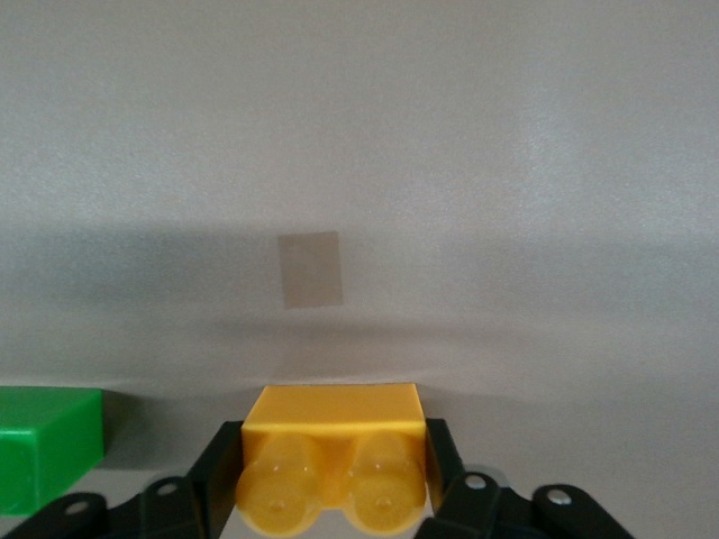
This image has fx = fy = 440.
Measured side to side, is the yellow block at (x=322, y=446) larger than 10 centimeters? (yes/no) No.
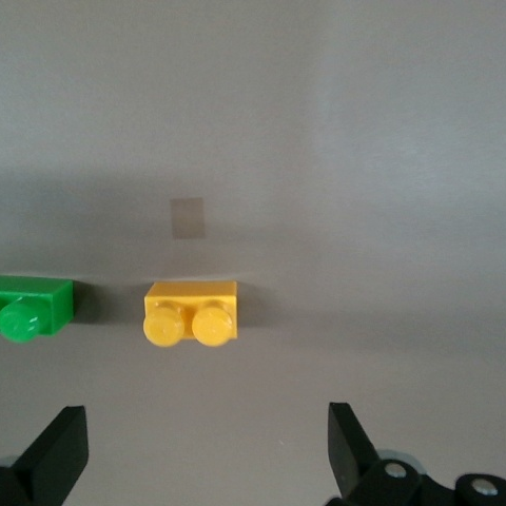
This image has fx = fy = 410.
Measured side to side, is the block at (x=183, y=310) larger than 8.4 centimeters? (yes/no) No.
